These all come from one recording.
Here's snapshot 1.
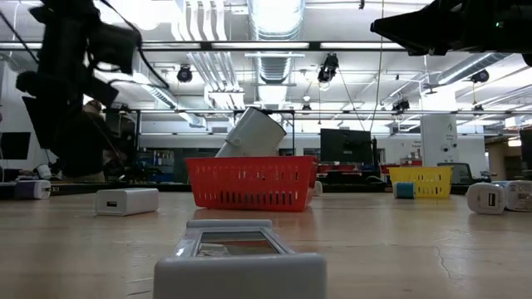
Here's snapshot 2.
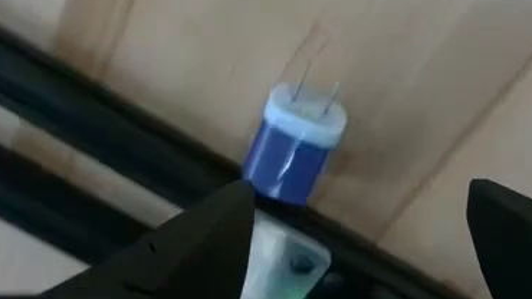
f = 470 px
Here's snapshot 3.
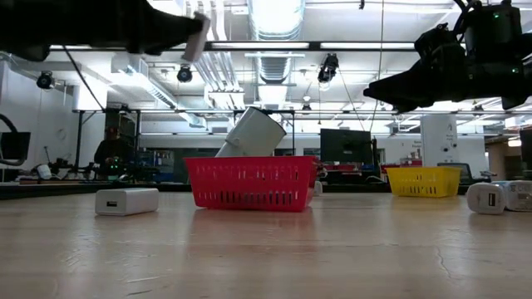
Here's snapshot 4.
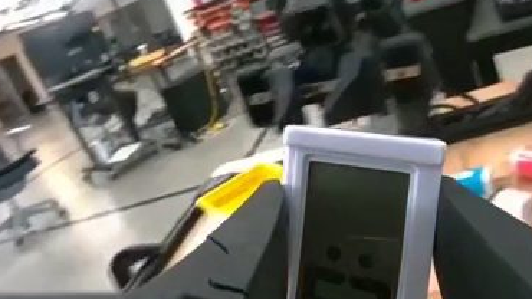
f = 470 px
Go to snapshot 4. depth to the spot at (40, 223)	424.4 centimetres
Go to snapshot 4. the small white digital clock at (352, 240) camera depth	9.4 centimetres
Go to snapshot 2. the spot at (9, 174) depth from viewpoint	21.1 centimetres
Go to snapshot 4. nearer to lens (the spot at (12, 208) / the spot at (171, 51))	the spot at (12, 208)
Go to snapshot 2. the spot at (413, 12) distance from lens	16.3 centimetres
